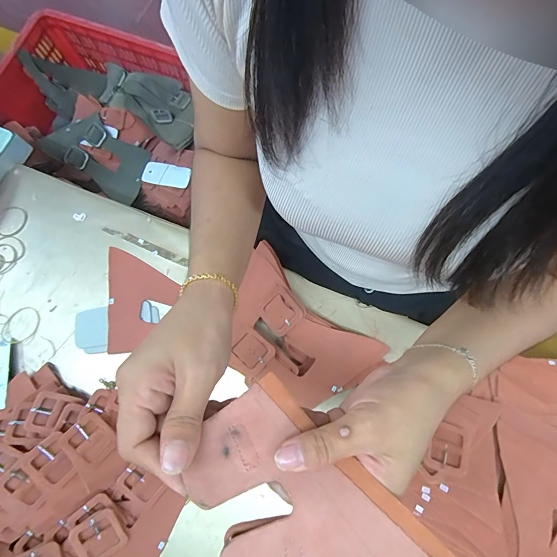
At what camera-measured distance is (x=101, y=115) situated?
2.527ft

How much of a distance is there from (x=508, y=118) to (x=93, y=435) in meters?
0.48

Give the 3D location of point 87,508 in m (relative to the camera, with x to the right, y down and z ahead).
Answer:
(-0.213, 0.258, 0.397)

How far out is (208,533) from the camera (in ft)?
1.38

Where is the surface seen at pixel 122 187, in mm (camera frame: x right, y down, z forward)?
(-330, -192, 761)

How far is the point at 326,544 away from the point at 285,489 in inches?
1.35

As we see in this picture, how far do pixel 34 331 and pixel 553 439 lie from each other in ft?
2.20

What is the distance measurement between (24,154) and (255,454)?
0.59 meters

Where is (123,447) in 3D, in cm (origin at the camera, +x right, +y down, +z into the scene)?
(-8.5, 9.4, 19.5)

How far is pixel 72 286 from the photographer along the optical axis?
0.50 m

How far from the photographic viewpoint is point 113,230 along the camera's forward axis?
51.8 centimetres

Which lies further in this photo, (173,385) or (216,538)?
(216,538)

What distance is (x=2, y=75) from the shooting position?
32.26 inches

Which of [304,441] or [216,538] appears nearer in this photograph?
[304,441]

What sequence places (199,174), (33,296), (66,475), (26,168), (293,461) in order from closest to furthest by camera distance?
(293,461) < (199,174) < (66,475) < (33,296) < (26,168)

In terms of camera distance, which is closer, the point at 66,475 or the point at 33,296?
the point at 66,475

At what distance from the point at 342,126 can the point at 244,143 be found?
158 millimetres

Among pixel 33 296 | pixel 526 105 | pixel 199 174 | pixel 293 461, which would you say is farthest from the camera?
pixel 33 296

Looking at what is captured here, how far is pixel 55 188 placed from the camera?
1.769ft

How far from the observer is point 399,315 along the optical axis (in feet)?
1.53

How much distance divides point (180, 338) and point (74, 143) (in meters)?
0.74

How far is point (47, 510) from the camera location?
38.7cm

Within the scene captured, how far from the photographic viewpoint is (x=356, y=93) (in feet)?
0.65
